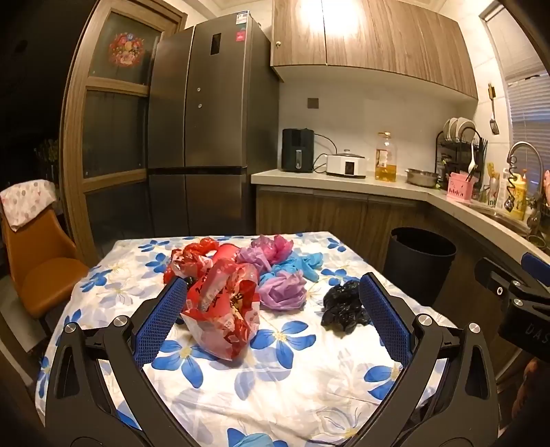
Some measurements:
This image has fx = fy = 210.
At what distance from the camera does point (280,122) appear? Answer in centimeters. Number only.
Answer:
153.6
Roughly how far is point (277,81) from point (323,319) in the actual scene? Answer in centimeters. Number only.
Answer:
160.2
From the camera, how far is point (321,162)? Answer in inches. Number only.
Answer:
57.8
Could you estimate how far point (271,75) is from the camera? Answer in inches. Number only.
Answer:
48.1
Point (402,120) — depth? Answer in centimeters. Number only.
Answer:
127.1
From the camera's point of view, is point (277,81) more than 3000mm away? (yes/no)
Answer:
No
